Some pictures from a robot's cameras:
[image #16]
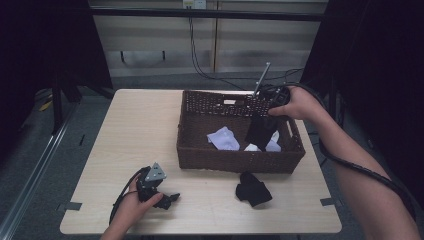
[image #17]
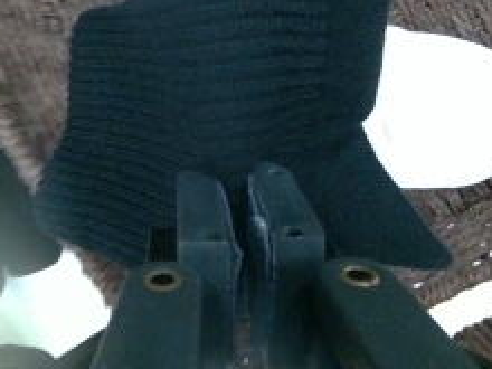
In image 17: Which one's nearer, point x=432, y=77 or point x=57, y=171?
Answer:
point x=57, y=171
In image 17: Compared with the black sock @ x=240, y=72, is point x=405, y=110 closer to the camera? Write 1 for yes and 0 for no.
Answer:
0
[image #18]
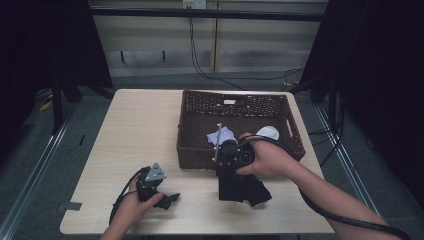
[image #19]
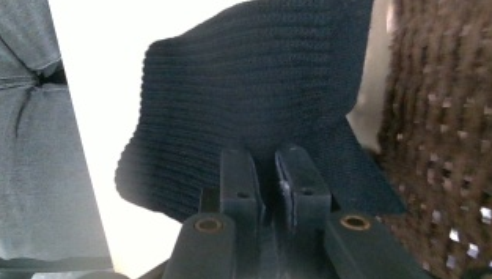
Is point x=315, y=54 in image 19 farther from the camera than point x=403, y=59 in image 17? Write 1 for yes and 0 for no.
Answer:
0
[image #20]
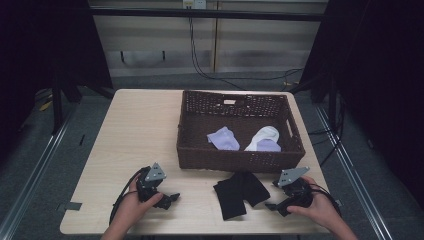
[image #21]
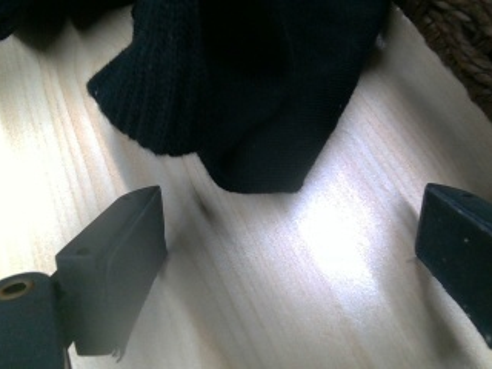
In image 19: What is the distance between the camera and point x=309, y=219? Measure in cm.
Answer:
7.7
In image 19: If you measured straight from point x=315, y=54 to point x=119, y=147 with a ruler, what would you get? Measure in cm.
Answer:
14.9
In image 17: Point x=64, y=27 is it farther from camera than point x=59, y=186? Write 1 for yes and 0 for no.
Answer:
1
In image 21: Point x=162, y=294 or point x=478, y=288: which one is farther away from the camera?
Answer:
point x=162, y=294
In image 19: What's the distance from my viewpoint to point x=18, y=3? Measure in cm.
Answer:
28.6
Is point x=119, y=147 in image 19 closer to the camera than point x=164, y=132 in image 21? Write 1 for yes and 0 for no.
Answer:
0
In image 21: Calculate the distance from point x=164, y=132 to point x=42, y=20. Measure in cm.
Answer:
11.5
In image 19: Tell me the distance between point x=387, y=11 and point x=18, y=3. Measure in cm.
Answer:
29.2
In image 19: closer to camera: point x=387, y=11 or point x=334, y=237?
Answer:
point x=334, y=237
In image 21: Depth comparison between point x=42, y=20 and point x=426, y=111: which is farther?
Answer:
point x=42, y=20
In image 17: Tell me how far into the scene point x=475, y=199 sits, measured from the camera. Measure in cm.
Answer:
27.2
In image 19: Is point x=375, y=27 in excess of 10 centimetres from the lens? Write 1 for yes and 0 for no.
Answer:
1
